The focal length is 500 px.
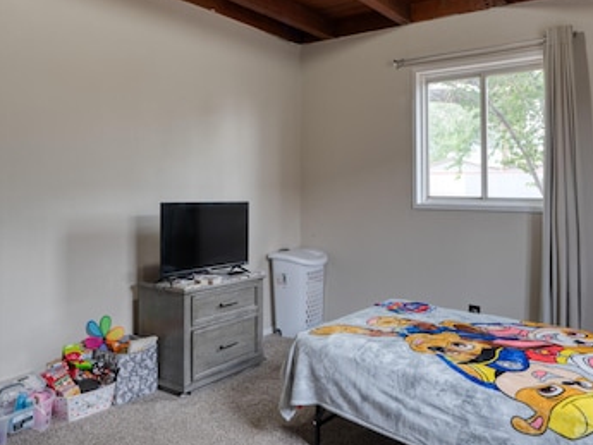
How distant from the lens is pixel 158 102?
11.3ft

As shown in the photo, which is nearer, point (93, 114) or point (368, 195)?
point (93, 114)

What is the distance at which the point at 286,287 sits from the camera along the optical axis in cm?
421

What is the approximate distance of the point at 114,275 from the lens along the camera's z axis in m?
3.23

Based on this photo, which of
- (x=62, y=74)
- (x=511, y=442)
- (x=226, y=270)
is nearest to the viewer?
(x=511, y=442)

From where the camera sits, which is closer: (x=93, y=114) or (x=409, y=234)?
(x=93, y=114)

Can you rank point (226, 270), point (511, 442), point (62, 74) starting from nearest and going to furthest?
point (511, 442)
point (62, 74)
point (226, 270)

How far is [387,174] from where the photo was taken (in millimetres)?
4047

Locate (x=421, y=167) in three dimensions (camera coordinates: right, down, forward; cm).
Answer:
(101, -44, 393)

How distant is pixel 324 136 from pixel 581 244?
7.41 feet

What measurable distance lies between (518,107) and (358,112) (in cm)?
128

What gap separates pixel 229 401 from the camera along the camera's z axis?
9.74ft

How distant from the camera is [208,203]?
11.1ft

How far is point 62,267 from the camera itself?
2972 millimetres

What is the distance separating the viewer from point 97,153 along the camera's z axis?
3.12 meters

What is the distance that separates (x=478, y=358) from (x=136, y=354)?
196cm

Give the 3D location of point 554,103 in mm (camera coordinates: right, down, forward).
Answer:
(1668, -766, 3133)

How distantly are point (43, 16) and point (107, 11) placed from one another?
405mm

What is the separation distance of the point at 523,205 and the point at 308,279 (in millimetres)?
1769

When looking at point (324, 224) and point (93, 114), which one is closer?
point (93, 114)

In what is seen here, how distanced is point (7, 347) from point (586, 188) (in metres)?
3.52

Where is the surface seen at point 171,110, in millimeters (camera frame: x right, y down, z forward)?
(-863, -779, 3531)

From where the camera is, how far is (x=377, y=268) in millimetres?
4128
